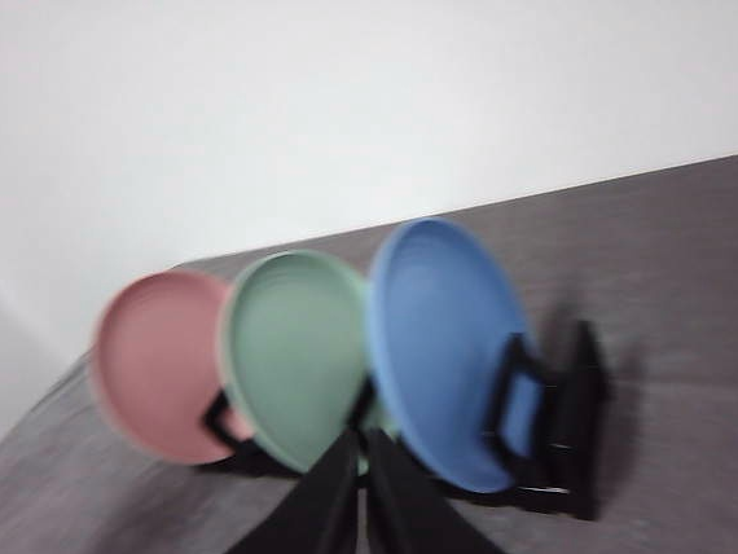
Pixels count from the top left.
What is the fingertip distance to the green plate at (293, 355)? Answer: about 38.1 cm
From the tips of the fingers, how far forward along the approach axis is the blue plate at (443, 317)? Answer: about 31.2 cm
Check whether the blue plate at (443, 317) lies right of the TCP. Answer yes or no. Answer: yes
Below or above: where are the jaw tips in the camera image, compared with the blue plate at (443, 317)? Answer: below
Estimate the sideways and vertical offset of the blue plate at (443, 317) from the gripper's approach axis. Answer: 6.4 cm right, then 9.7 cm down
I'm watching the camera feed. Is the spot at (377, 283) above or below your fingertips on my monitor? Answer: above
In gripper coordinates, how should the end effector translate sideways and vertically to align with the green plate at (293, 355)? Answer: 5.7 cm left, then 14.6 cm down
